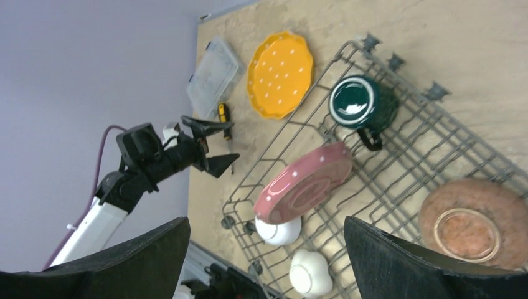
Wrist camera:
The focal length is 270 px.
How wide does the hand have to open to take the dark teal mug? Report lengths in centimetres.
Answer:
7.2 cm.
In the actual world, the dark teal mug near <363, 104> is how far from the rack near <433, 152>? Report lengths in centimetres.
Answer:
13.9 cm.
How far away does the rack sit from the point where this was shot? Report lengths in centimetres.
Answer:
41.6 cm.
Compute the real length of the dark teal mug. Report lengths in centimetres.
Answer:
11.0 cm.
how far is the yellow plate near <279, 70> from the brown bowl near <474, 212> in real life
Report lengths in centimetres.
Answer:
45.4 cm.
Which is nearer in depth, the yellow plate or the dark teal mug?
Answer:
The dark teal mug.
